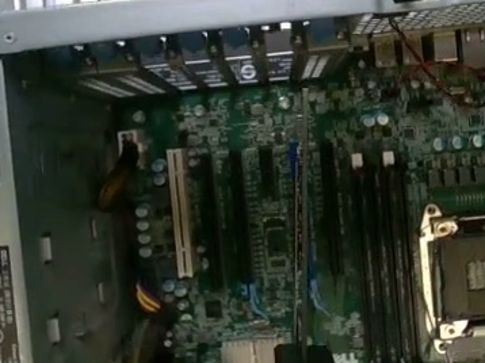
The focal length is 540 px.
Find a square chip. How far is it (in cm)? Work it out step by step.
Position in the image: (476, 264)
Edge pixels: (474, 236), (480, 318)
Apparent size = √((480 - 474)² + (318 - 236)²) = 82 px
Physical size ≈ 5.7 cm
Depth = focal length · physical size / apparent size = 540 · 5.7 / 82 = 37.5 cm
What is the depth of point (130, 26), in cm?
21.7
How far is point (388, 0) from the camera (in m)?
0.21
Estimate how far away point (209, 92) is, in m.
0.37
